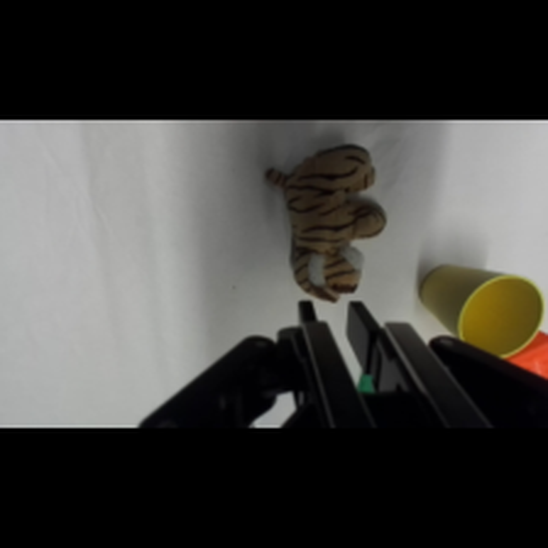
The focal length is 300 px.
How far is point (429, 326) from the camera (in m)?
0.346
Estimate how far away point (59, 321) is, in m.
0.312
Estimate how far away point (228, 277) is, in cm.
31.5
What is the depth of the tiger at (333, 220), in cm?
26.5
